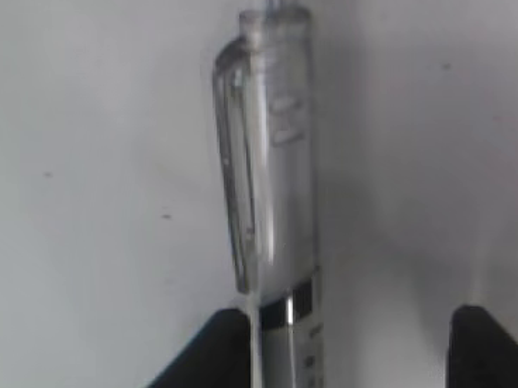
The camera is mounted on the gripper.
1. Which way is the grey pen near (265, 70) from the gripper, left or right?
Pretty sure it's left.
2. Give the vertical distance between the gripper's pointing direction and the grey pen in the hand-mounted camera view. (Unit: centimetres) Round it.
The grey pen is 5 cm up.
